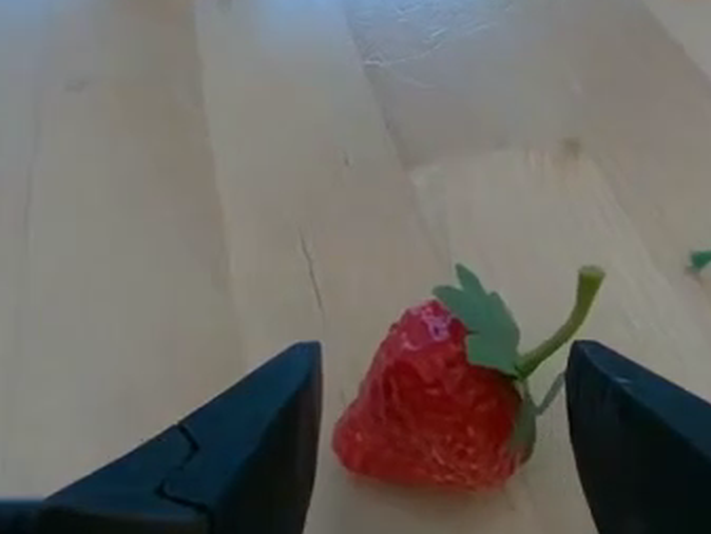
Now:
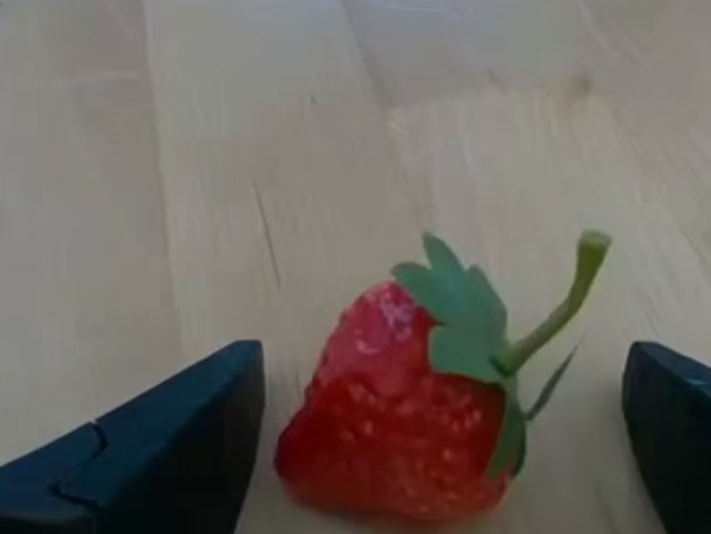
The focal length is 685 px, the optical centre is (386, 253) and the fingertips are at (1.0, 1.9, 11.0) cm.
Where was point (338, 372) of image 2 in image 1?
[388, 364]
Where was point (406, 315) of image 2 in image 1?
[443, 323]
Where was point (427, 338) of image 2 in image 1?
[463, 342]
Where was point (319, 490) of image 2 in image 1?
[369, 460]
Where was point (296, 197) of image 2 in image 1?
[335, 240]
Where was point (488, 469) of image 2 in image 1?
[503, 447]
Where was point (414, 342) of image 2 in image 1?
[451, 343]
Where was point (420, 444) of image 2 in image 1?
[449, 421]
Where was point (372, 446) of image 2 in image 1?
[412, 423]
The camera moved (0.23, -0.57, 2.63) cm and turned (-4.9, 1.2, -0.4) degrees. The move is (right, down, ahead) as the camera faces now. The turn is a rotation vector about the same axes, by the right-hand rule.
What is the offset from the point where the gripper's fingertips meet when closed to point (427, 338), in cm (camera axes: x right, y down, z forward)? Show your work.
Same point in image 1: (463, 342)
Lens distortion: small
Corrected for the turn = (463, 342) rotated by (4.9, -1.2, 0.4) degrees = (448, 283)
Shift in y = 283 - 338 = -55 px
Pixels from centre = 283 - 253 = 30 px
Depth = (focal length · move down - pixels from centre · move ahead) / shift = (685 · (-0.57) - 30 · 2.63) / (-55) = (-390.45 - 78.9) / (-55) = -469.35 / (-55) = 8.5 cm
Right of the camera = (x - centre x) · depth / focal length = (427 - 386) · 8.5 / 685 = 0.5 cm
Down from the camera = (y - centre y) · depth / focal length = (338 - 253) · 8.5 / 685 = 1.1 cm
Offset = (right, down, depth) - fingertips = (0.5, 1.1, 8.5) - (1.0, 1.9, 11.0) = (-0.5, -0.8, -2.5) cm
Would the fingertips close on that exact spot? maybe
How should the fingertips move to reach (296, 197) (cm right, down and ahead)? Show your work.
Same point in image 1: (335, 240)
Lens distortion: small
Corrected for the turn = (335, 240) rotated by (4.9, -1.2, 0.4) degrees = (321, 181)
Shift in x = 321 - 296 = 25 px
Pixels from centre = 321 - 386 = -65 px
Depth = (focal length · move right - pixels from centre · move ahead) / shift = (685 · 0.23 - (-65) · 2.63) / 25 = (157.55 - (-170.95)) / 25 = 328.5 / 25 = 13.1 cm
Right of the camera = (x - centre x) · depth / focal length = (296 - 386) · 13.1 / 685 = -1.7 cm
Down from the camera = (y - centre y) · depth / focal length = (197 - 253) · 13.1 / 685 = -1.1 cm
Offset = (right, down, depth) - fingertips = (-1.7, -1.1, 13.1) - (1.0, 1.9, 11.0) = (-2.7, -3.0, 2.1) cm
Would the fingertips close on that exact spot? no
